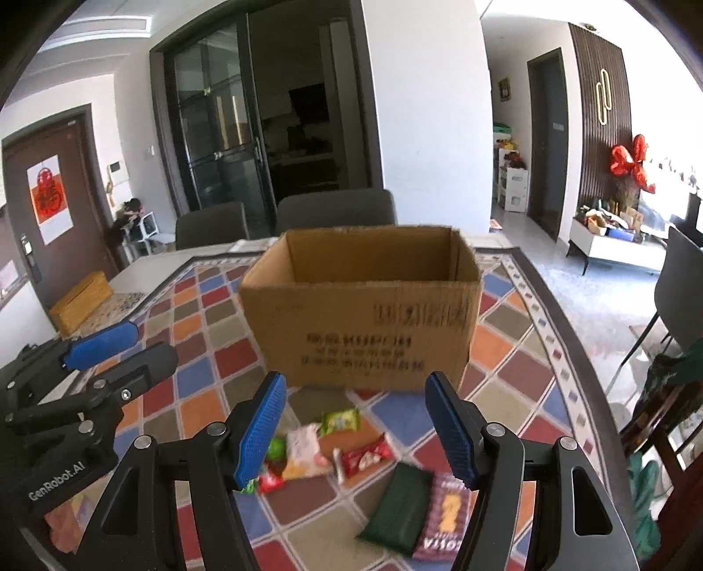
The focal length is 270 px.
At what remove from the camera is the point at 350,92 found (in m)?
1.18

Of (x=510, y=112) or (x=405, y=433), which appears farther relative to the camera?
(x=510, y=112)

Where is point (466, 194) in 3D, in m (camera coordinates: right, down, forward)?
(0.598, -0.583, 1.293)

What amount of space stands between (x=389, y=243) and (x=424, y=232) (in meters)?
0.05

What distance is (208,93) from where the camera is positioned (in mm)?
1208

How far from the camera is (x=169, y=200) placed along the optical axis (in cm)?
161.0

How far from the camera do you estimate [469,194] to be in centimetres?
129.0

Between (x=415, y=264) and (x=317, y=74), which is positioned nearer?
(x=415, y=264)

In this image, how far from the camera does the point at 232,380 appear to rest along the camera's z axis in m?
0.34

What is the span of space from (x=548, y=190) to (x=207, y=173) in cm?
350.1

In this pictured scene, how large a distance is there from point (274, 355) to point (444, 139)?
52.87 inches

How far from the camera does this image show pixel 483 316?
399 mm

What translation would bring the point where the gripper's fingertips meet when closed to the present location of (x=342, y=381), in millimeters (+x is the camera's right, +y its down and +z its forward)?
(-16, 54, 174)

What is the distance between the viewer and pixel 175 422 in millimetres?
285

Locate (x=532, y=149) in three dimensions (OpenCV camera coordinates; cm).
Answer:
(214.6, -185.2, 238.1)

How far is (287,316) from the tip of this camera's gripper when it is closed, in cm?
14.2

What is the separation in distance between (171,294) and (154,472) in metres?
0.69

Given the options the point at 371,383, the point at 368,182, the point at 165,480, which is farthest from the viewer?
the point at 368,182

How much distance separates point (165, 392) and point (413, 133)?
141.9cm

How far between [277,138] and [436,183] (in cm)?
286.6

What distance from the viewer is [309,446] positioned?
0.24 meters

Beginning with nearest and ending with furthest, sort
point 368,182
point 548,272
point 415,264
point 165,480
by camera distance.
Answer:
point 165,480
point 415,264
point 368,182
point 548,272

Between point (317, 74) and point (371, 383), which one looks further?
point (317, 74)

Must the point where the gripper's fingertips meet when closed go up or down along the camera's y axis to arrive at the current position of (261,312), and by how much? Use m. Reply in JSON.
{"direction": "up", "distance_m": 0.027}

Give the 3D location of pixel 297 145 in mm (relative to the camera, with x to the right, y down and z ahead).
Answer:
(-779, -2114, 3146)

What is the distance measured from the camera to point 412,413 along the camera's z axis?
0.28 m

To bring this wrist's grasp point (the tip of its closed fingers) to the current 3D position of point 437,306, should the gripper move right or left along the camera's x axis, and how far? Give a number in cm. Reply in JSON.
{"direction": "right", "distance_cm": 6.8}
